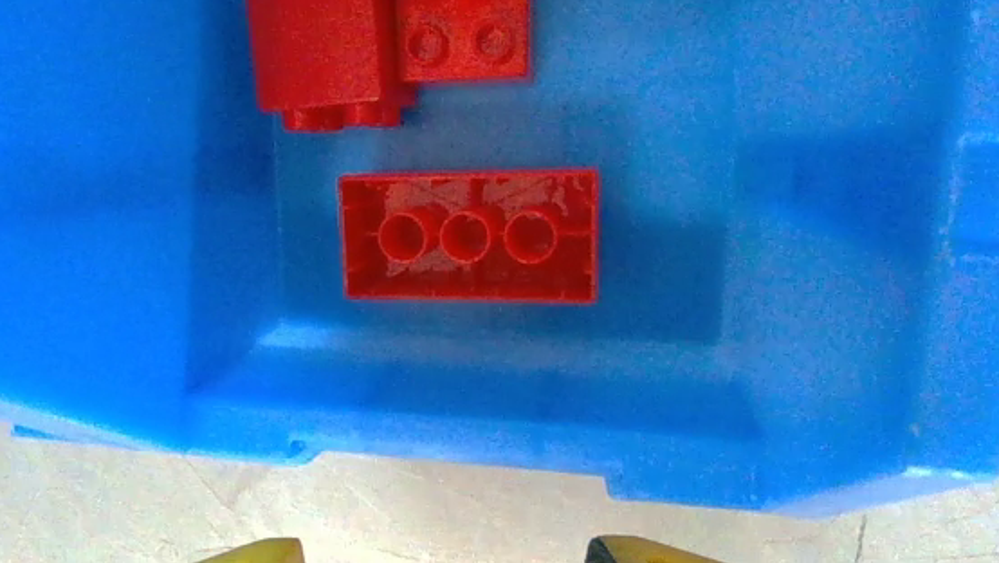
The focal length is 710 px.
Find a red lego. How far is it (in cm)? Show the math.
Location: (482, 235)
Edge pixels: (343, 236), (597, 236)
Apparent span = 597 - 343 = 254 px
Real span ≈ 6.3 cm
Depth = focal length × real span / apparent span = 710 × 6.3 / 254 = 17.6 cm
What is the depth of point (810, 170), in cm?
12.2
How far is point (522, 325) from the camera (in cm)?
19.9
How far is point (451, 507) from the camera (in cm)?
22.1
